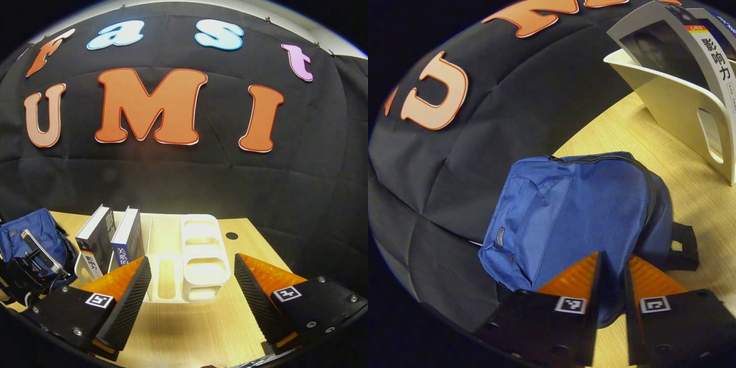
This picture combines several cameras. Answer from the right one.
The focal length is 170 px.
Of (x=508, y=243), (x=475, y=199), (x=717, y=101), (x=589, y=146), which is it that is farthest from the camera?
(x=475, y=199)

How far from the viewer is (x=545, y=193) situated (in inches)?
10.30

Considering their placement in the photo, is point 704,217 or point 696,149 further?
point 696,149

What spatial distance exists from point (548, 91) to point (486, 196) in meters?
0.50

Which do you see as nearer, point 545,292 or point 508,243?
point 545,292

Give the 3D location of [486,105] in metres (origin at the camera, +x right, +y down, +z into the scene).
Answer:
(-0.223, -0.260, 0.423)

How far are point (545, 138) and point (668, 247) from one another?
1.690 feet

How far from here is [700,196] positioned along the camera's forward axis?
0.448ft

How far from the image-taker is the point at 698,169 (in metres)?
0.15

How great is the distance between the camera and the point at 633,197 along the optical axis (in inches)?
5.22

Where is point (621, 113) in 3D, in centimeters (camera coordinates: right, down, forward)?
(17.9, -23.0, 39.1)

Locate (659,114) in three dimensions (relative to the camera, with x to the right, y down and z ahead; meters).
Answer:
(0.163, -0.133, 0.199)

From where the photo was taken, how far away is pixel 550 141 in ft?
1.82

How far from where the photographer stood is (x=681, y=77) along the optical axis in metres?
0.10

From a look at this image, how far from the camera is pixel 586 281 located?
8.7 cm

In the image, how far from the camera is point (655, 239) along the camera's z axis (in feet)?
0.39

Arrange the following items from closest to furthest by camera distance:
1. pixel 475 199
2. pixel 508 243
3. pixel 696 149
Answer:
pixel 696 149, pixel 508 243, pixel 475 199

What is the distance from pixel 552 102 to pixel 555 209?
0.38 m

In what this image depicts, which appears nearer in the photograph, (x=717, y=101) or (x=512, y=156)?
(x=717, y=101)

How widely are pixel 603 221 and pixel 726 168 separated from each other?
0.15 m

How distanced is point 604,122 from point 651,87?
313mm

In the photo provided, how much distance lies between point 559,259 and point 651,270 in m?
0.11

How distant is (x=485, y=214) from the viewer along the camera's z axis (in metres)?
0.67
